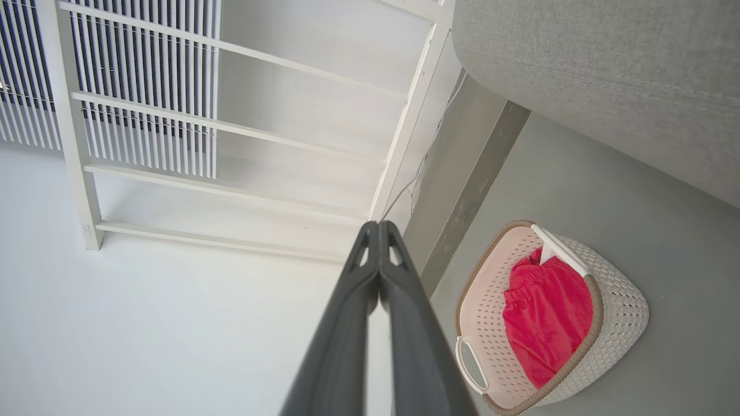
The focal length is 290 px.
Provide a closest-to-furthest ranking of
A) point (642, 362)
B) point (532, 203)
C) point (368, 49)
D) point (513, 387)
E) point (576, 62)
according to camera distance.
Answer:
point (576, 62)
point (642, 362)
point (513, 387)
point (532, 203)
point (368, 49)

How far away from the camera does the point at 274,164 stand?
89.8 centimetres

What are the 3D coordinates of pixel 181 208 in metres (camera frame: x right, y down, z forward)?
(-0.602, 0.008, 0.889)

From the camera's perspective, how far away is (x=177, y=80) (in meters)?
0.657

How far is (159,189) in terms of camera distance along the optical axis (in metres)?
0.870

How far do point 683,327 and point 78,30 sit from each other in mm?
1168

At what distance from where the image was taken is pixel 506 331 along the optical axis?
50.7cm

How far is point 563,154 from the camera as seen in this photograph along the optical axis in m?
0.513

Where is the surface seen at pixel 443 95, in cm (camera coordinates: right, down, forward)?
(22.0, -33.5, 84.5)

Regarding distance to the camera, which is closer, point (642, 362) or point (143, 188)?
point (642, 362)

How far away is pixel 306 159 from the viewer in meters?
0.906

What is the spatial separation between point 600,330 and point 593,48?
0.320m

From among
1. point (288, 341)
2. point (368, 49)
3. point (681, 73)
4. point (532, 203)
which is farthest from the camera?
point (288, 341)

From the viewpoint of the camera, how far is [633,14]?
13.6 centimetres

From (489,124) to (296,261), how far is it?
754mm

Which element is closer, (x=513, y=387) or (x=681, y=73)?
(x=681, y=73)

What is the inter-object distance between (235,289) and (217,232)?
195 mm

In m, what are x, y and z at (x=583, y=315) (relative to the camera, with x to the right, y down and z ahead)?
(0.298, 0.152, 0.386)

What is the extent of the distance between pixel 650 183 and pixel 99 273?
49.27 inches

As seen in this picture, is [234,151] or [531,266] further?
[234,151]

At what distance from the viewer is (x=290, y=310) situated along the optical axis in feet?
3.163

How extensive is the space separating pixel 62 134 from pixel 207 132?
327mm

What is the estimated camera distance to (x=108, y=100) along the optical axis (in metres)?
0.640
